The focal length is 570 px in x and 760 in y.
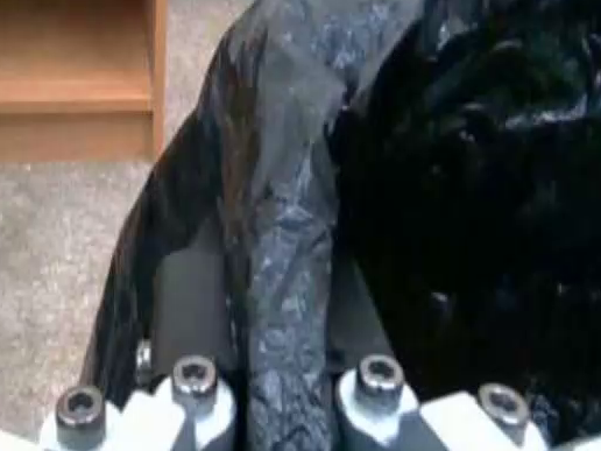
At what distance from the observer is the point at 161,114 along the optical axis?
668mm

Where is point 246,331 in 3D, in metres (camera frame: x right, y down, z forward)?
(-0.009, 0.014, 0.096)

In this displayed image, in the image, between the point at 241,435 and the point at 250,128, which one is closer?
the point at 241,435

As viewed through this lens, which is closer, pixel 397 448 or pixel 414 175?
pixel 397 448

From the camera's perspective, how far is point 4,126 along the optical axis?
0.62 metres

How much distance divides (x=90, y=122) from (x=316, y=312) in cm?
61.5

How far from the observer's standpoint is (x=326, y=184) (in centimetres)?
11.2

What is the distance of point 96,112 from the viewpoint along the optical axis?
0.64 metres

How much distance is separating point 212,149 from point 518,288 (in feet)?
0.54

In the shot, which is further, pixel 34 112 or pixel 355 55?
pixel 34 112

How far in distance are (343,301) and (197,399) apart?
0.115 ft

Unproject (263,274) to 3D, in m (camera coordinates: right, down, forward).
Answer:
(-0.007, 0.006, 0.100)

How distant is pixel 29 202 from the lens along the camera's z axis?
1.980 feet

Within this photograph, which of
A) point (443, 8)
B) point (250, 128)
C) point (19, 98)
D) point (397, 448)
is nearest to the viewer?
point (397, 448)

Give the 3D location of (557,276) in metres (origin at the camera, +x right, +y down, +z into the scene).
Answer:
(0.104, 0.016, 0.256)

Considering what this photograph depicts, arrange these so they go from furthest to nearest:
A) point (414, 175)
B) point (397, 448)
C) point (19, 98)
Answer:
1. point (19, 98)
2. point (414, 175)
3. point (397, 448)

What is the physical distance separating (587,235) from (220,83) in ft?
0.56

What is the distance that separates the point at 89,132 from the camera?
25.78 inches

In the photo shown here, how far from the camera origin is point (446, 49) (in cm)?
16.7

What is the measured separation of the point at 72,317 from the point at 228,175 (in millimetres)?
450

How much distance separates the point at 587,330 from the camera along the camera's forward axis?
0.26 metres

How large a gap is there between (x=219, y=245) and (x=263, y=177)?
0.063 feet

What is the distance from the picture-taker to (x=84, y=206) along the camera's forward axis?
61.8 cm
